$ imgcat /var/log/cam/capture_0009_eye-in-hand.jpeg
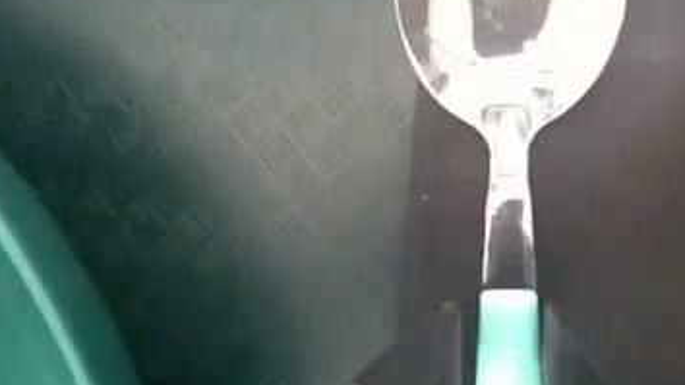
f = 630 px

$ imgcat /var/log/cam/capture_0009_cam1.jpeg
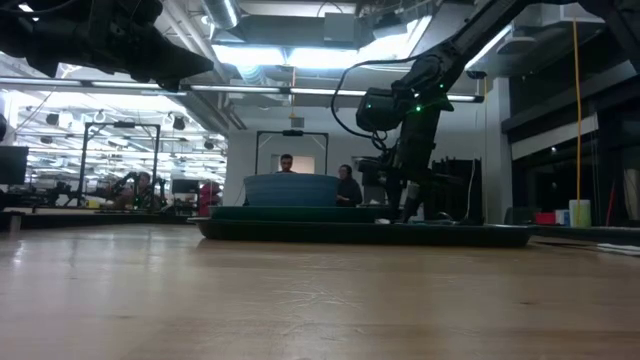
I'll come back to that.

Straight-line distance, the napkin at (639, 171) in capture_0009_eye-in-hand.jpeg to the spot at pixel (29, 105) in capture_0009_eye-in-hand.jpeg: 12.2 centimetres.
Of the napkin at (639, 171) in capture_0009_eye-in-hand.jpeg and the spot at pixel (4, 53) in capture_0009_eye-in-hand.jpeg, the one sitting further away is the spot at pixel (4, 53) in capture_0009_eye-in-hand.jpeg.
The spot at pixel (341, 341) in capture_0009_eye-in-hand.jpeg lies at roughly 12.4 centimetres from the camera.
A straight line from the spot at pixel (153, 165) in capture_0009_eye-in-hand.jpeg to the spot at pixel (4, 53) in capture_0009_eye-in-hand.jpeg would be 4.0 centimetres long.
